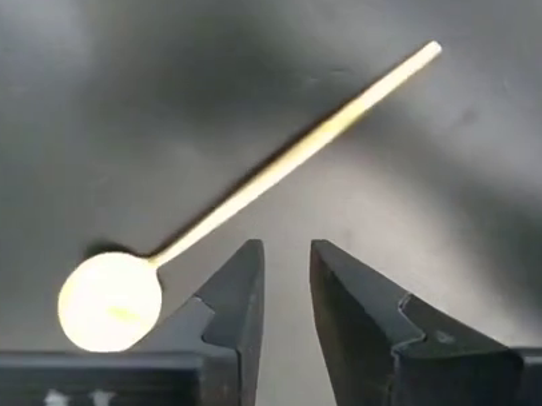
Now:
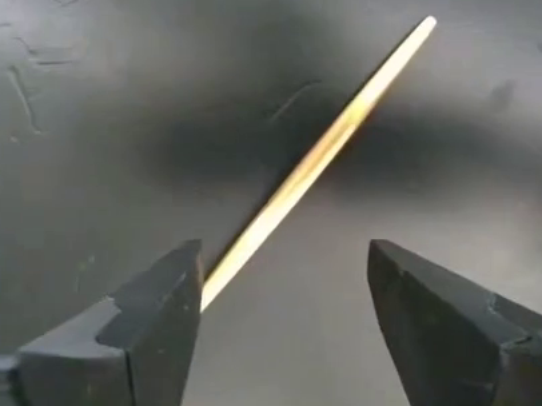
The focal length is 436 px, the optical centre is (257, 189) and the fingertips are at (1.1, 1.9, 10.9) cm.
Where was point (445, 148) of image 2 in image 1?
[402, 153]
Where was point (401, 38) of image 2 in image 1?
[408, 53]
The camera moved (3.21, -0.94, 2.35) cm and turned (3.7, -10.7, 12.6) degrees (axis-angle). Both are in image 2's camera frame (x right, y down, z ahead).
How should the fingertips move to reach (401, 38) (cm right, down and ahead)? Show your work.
Same point in image 1: (408, 53)
Lens distortion: small
Without the rotation = (408, 53) rotated by (-3.7, 10.7, -12.6) degrees = (468, 33)
Disparity in x = 468 − 401 = 67 px
Pixels from centre = 468 − 257 = 211 px
Depth = (focal length × move right − pixels from centre × move ahead) / disparity = (436 × 3.21 − 211 × 2.35) / 67 = (1399.56 − 495.85) / 67 = 903.71 / 67 = 13.5 cm
Right of the camera = (x − centre x) × depth / focal length = (401 − 257) × 13.5 / 436 = 4.5 cm
Down from the camera = (y − centre y) × depth / focal length = (38 − 189) × 13.5 / 436 = -4.7 cm
Offset = (right, down, depth) − fingertips = (4.5, -4.7, 13.5) − (1.1, 1.9, 10.9) = (3.4, -6.6, 2.6) cm
Would closing now pinch that exact spot? no
